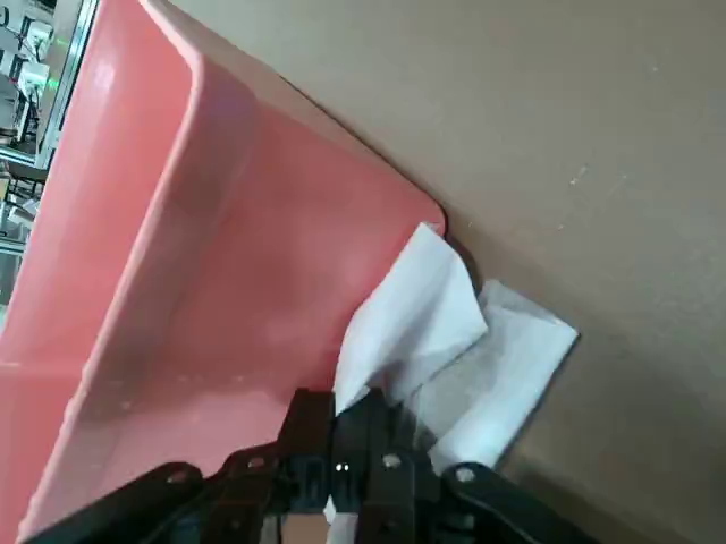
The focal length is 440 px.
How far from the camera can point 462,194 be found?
0.166 meters

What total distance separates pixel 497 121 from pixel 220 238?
109 mm

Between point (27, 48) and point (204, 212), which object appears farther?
point (27, 48)

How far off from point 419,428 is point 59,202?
0.289m

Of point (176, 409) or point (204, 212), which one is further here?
point (176, 409)

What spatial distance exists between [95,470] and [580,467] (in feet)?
0.472

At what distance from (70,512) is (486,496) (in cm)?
13.4

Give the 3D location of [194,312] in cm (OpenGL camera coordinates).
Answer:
(-4.7, -1.0, -12.0)

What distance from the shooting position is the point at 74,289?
33.9 centimetres

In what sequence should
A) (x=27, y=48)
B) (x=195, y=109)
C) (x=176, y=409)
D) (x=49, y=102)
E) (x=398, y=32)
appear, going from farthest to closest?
(x=27, y=48)
(x=49, y=102)
(x=398, y=32)
(x=176, y=409)
(x=195, y=109)

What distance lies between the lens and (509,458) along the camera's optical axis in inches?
5.24

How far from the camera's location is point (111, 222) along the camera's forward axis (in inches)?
12.75

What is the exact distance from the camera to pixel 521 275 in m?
0.142

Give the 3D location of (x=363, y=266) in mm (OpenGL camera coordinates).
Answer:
(-1, 3, -149)

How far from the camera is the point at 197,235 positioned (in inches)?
4.20

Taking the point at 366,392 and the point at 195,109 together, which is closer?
the point at 195,109

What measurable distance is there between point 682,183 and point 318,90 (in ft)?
0.658

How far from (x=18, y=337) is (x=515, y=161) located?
15.09 inches

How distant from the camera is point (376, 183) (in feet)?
0.442

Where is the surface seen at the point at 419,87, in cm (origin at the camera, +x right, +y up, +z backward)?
(2.3, 8.4, -19.4)

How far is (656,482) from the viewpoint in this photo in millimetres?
106

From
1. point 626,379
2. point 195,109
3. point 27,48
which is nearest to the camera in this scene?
point 195,109

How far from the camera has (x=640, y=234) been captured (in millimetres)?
118
